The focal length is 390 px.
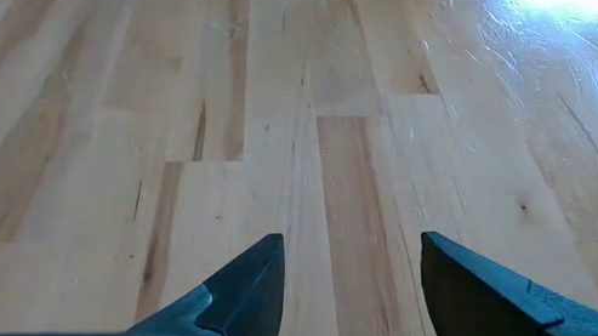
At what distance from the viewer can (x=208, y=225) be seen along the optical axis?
198 millimetres

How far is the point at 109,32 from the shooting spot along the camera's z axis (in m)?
0.290

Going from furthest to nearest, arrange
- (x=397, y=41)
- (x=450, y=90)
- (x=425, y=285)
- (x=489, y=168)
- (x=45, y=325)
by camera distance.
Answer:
(x=397, y=41) → (x=450, y=90) → (x=489, y=168) → (x=45, y=325) → (x=425, y=285)

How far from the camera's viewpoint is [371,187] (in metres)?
0.216

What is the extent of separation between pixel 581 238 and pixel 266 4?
10.76 inches

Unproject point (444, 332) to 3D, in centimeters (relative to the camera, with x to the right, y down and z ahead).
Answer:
(3.3, 3.8, 8.6)

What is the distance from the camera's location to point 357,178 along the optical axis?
0.717ft

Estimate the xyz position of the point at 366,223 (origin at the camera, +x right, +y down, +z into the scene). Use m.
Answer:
(0.036, 0.029, 0.201)

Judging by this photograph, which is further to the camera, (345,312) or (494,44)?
(494,44)

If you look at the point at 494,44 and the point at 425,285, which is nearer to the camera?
the point at 425,285

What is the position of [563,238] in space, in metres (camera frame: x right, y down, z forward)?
(0.141, 0.037, 0.199)

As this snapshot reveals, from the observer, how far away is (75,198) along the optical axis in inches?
8.07

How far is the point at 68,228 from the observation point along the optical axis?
19.4 cm

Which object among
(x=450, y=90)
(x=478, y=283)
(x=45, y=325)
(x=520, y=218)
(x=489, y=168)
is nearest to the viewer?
(x=478, y=283)

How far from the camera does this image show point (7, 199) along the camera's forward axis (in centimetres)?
20.3

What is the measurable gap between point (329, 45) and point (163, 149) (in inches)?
5.64

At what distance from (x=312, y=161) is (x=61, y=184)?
0.437 ft

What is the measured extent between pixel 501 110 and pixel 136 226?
23.4 cm

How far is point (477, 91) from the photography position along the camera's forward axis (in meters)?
0.268

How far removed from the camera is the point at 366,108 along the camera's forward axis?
0.829ft

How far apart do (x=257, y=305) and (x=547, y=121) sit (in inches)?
10.01

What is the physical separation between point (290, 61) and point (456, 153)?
0.129m
